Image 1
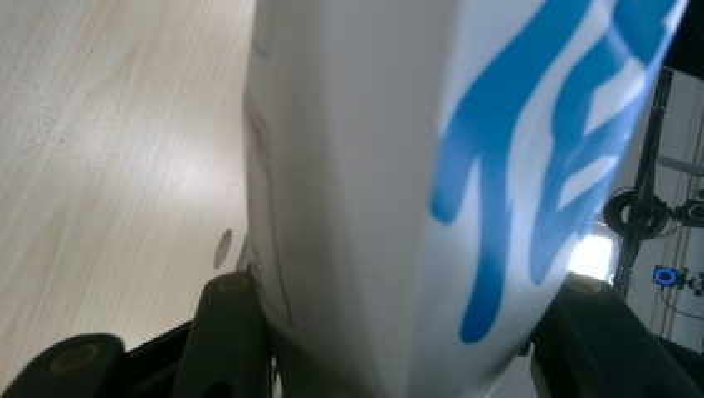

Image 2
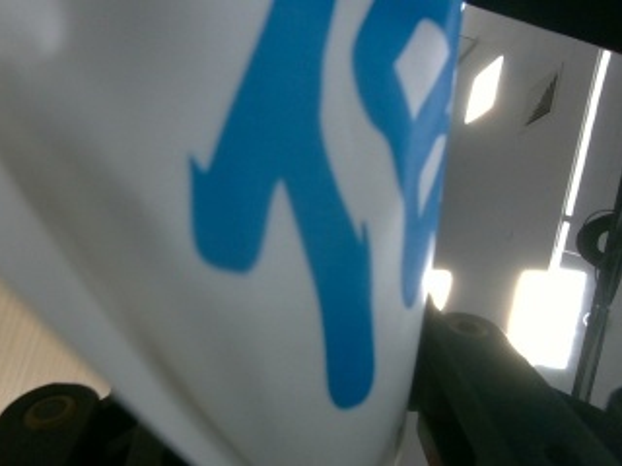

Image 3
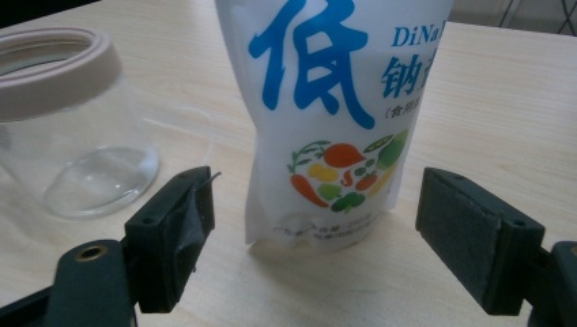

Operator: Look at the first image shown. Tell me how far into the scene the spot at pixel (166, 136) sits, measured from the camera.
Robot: ~239 millimeters
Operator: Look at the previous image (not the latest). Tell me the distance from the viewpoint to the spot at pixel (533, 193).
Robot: ~2639 millimeters
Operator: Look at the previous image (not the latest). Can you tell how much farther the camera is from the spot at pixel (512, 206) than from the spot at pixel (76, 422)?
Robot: ~2653 millimeters
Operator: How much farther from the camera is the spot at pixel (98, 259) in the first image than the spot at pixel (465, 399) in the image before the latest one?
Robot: 137 millimeters
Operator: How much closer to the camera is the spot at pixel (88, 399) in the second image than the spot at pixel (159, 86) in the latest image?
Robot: 257 millimeters
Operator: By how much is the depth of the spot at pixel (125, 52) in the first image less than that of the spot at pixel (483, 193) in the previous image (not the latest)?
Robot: 2621 millimeters
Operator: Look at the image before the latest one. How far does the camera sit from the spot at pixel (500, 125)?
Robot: ~2723 millimeters
